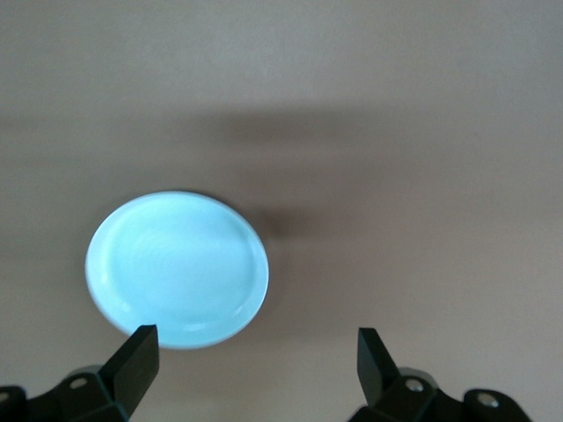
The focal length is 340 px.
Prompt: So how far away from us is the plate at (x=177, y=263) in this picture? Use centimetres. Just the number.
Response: 36.4

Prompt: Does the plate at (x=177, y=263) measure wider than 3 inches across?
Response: yes

